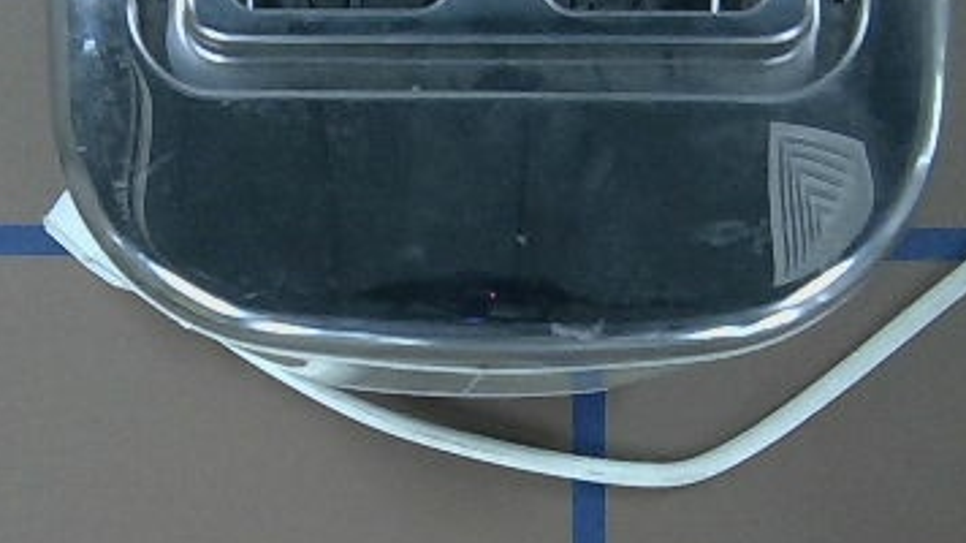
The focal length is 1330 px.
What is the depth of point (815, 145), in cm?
21.7
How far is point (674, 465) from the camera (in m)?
0.391
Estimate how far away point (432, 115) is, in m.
0.217
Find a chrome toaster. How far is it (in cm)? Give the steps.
Pixel: (506, 9)
Edge pixels: (55, 81), (945, 81)
Span in pixels = 945 - 55 = 890 px
Physical span: about 14.9 cm
Depth = focal length * physical span / span in pixels = 1330 * 14.9 / 890 = 22.3 cm
